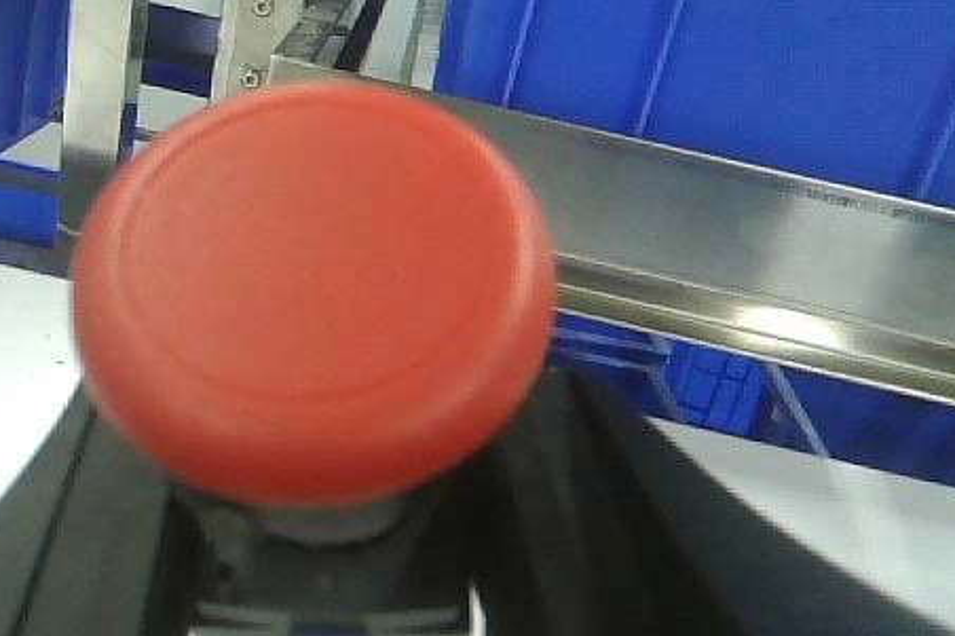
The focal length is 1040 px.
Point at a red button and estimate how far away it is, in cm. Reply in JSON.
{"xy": [313, 290], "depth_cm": 7.6}
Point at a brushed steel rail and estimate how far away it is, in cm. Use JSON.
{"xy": [803, 250], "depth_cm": 50.7}
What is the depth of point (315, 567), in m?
0.09
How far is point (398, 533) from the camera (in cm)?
9.1
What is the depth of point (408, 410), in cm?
7.2
